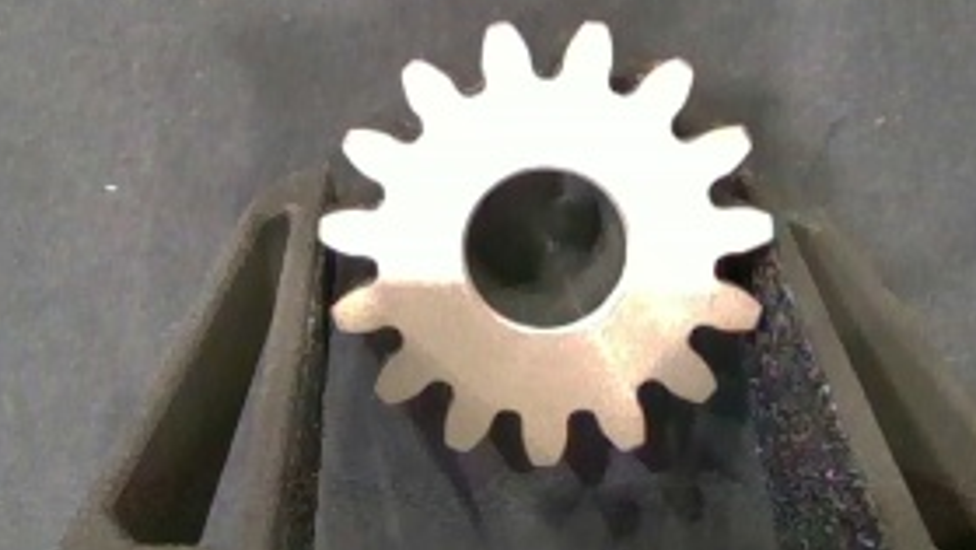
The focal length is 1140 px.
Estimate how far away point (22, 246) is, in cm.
13.2
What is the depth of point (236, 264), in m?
0.107
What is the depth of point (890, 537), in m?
0.078
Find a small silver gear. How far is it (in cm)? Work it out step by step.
Pixel: (529, 124)
Edge pixels: (503, 24), (580, 409)
Apparent size = √((580 − 503)² + (409 − 24)²) = 393 px
True size ≈ 3.8 cm
Distance from the camera = focal length × true size ÷ apparent size = 1140 × 3.8 ÷ 393 = 11.0 cm
